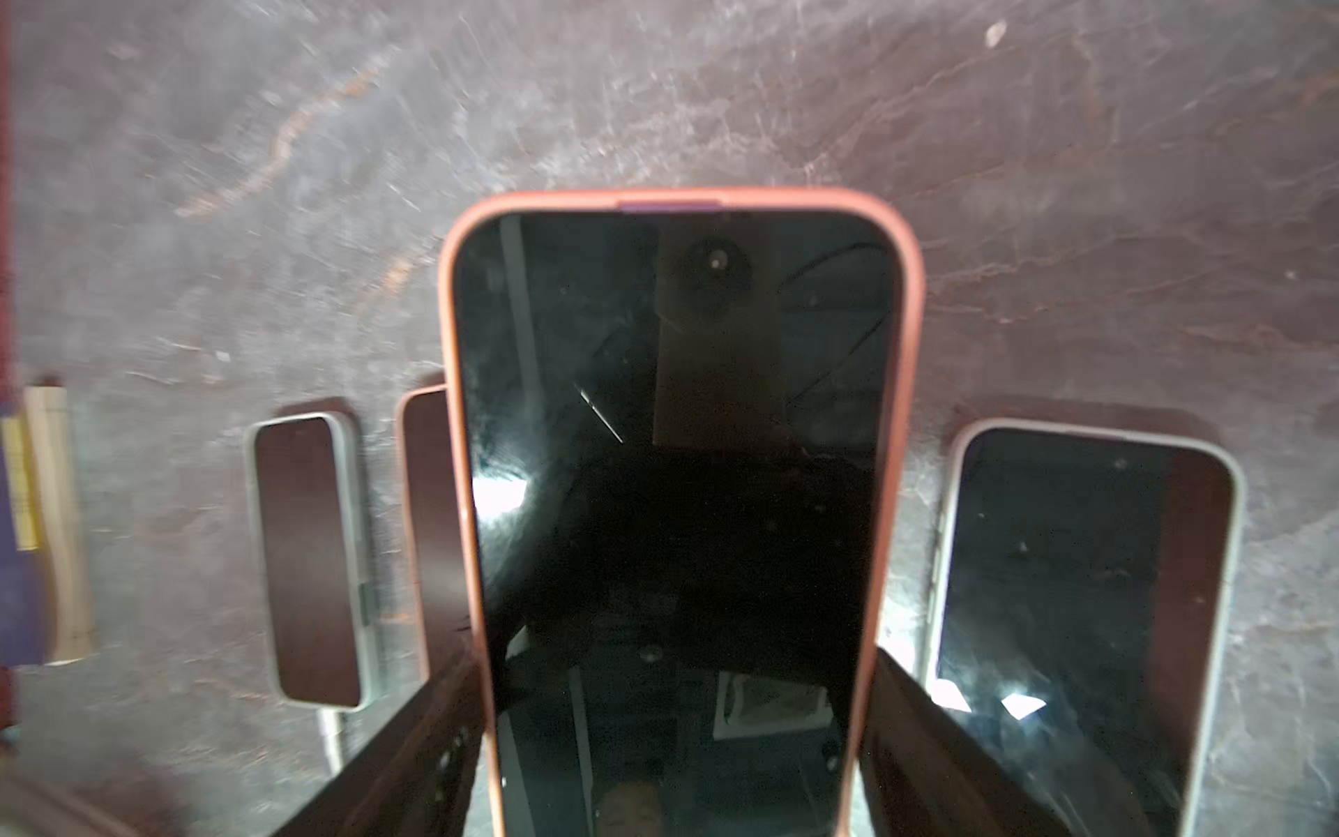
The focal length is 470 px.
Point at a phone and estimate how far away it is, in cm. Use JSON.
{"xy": [653, 425], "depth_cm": 8.5}
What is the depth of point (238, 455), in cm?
29.4
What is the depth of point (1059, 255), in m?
0.16
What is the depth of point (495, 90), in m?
0.23
